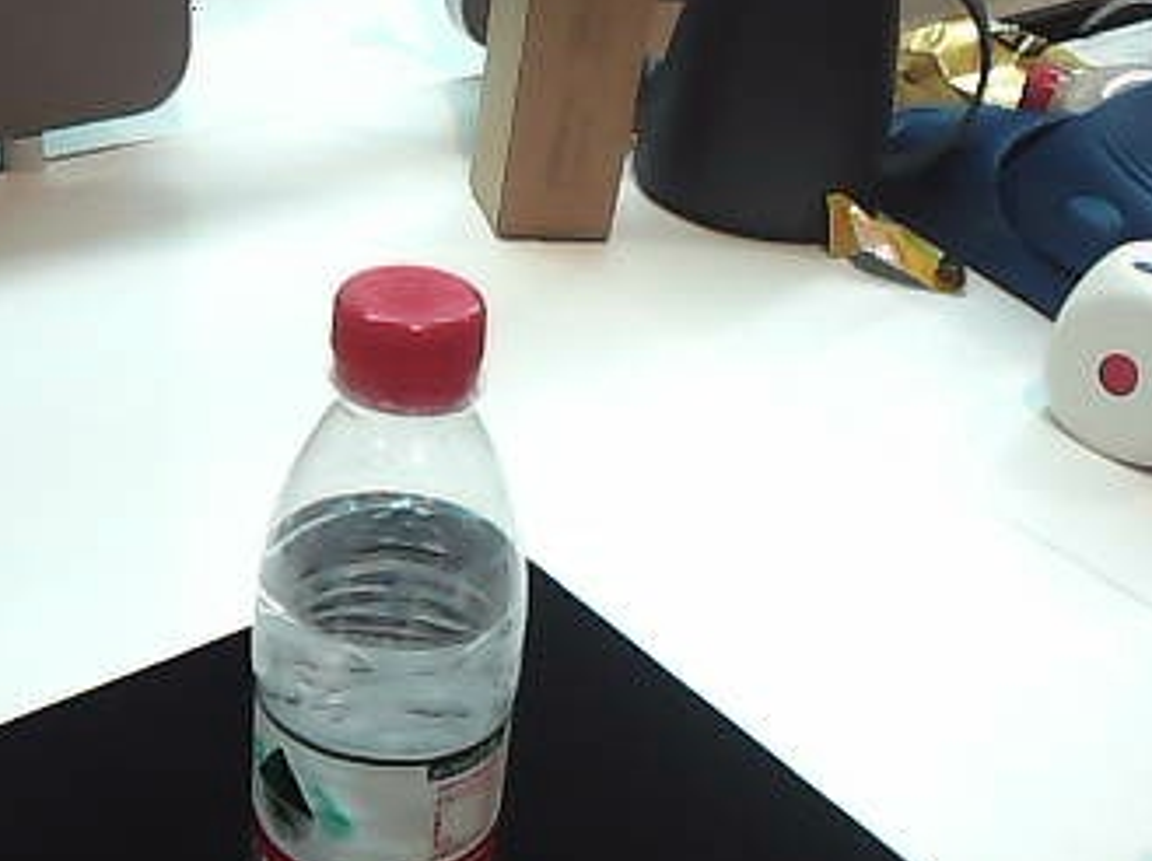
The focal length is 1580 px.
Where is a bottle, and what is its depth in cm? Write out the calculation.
Location: (393, 586)
Endpoints: (253, 662), (513, 695)
Size in pixels = sqrt((513 - 253)^2 + (695 - 662)^2) = 262 px
Actual size ≈ 6.1 cm
Distance = focal length * actual size / size in pixels = 1580 * 6.1 / 262 = 36.8 cm
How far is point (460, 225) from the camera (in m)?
0.873
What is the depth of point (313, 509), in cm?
34.4
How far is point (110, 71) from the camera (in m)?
0.847
